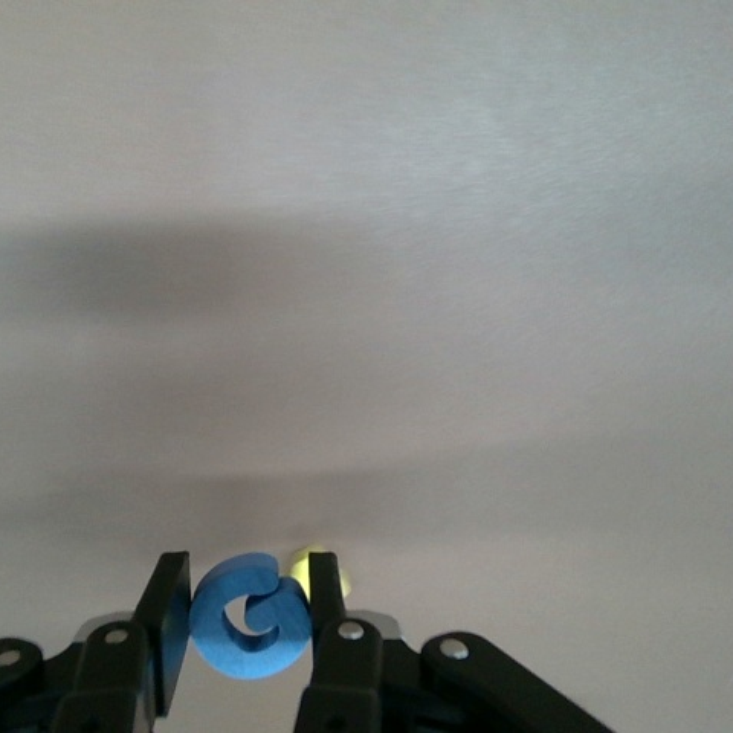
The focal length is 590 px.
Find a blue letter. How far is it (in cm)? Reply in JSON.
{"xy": [248, 616], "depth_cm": 15.2}
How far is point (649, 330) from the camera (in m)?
0.197
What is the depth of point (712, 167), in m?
0.183
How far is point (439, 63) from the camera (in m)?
0.178
